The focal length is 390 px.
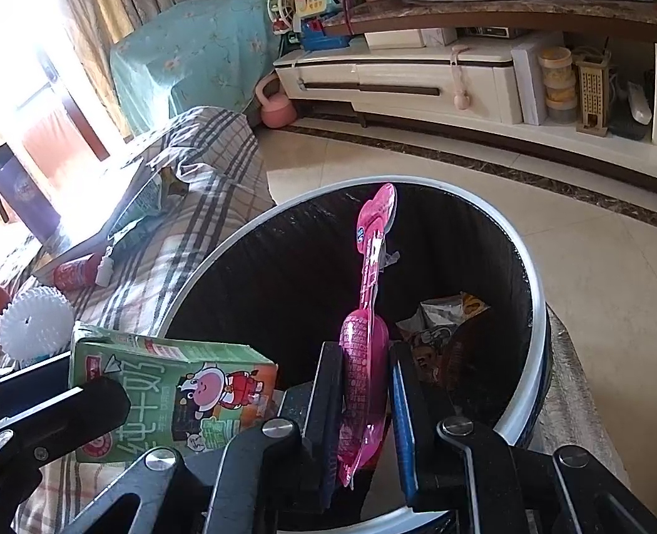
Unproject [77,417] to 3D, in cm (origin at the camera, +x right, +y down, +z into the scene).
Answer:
(-8.1, 4.8, 9.7)

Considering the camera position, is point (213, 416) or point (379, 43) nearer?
point (213, 416)

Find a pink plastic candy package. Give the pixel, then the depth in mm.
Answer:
(363, 357), 111 mm

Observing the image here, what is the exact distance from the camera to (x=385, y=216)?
136 millimetres

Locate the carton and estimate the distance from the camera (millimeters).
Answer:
(173, 397), 128 millimeters

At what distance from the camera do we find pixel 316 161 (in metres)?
1.378

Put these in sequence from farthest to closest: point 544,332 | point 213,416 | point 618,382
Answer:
point 618,382, point 213,416, point 544,332

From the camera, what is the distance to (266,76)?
1.614m

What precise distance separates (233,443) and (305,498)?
19 mm

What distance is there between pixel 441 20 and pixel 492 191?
483mm

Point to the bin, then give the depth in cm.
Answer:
(539, 325), 11.9 cm

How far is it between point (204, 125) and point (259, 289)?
0.433 metres

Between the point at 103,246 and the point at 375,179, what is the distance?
0.988 ft

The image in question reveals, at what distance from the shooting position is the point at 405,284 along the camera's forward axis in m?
0.260

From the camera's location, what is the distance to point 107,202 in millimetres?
432

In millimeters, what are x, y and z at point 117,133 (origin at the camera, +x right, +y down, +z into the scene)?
(-1413, -859, 2169)

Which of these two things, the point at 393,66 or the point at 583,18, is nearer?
the point at 583,18

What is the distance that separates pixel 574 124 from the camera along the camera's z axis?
0.791 metres

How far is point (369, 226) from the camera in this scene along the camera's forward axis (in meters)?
0.141

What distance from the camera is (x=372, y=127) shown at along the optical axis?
54.58 inches
